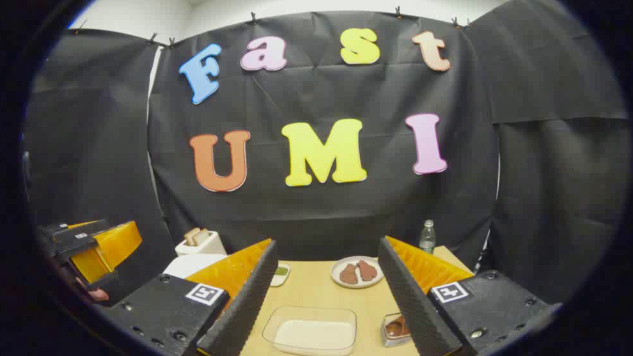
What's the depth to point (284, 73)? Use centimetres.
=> roughly 83.4 cm
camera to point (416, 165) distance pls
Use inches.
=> roughly 33.5 in
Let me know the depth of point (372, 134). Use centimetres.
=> roughly 86.7 cm
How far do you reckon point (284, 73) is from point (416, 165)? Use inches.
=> roughly 30.6 in
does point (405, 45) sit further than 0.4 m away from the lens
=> yes
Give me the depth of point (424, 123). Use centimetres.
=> roughly 83.3 cm
